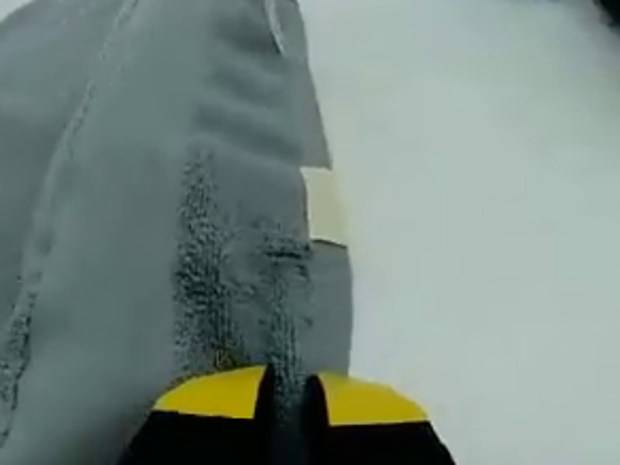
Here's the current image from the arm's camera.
how far is the surface at (376, 11) from the surface at (85, 236) in real life
Tell me briefly.

Roughly 244 millimetres in a straight line.

distance camera the surface at (332, 153)
Answer in a sentence.

The camera is 188 millimetres from the surface at (332, 153).

What's the depth of the surface at (192, 274) in this frame? Tell me briefly.

Approximately 129 millimetres.

How far away does the surface at (85, 236) sit from the point where this was shot? Answer in a sentence.

It's about 134 millimetres away.

farther from camera: the surface at (376, 11) or the surface at (30, 274)? Answer in a sentence.

That would be the surface at (376, 11).

Report the point-to-point distance between the surface at (440, 43) and the surface at (30, 274). Answer in a sentence.

That's roughly 253 millimetres.

Tell me how far into the scene the surface at (105, 383) sits, measured from the camera. Tell me briefly.

Maybe 107 millimetres.

